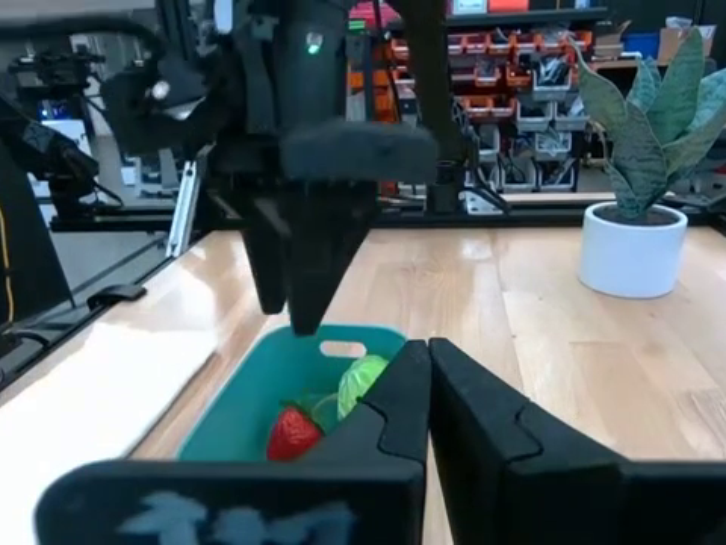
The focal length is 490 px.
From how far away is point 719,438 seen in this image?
0.31 meters

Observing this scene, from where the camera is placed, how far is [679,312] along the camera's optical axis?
1.509 feet

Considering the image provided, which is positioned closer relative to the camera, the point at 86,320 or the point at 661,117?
the point at 661,117

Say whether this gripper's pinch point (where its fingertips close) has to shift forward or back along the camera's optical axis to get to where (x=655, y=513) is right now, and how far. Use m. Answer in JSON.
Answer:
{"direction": "back", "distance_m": 0.074}

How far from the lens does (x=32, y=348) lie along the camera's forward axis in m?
0.47

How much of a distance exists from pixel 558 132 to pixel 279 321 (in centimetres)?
202.1

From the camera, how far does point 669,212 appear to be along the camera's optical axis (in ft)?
1.65

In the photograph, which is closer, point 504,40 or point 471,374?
point 471,374

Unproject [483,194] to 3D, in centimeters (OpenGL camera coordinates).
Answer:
(18.4, 11.9, -74.4)

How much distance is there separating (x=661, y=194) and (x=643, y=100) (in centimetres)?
9.5

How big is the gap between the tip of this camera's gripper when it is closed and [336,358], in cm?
25.9

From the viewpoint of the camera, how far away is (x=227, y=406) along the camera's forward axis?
299mm

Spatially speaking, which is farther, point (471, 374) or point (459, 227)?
point (459, 227)

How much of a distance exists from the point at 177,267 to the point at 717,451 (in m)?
0.61

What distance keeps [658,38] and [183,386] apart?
403.5 cm

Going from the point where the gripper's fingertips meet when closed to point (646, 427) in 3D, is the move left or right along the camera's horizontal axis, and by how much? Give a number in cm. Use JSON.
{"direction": "right", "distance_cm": 18.1}

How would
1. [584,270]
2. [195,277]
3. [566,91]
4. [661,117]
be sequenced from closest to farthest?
1. [661,117]
2. [584,270]
3. [195,277]
4. [566,91]

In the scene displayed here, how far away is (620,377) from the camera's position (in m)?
0.38

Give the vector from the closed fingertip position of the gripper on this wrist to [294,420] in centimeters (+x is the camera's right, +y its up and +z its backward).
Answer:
(-5.7, -7.4, -20.0)

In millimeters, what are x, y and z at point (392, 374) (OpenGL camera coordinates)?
(5, -18, -84)

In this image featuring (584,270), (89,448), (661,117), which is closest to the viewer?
(89,448)

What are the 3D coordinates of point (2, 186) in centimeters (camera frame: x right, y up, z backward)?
(-165.6, 39.2, -227.7)

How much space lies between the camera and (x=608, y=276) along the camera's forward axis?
0.50 metres

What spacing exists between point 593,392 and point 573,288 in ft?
0.60

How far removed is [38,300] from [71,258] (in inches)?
31.36

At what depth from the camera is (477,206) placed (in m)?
0.74

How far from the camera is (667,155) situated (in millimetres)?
442
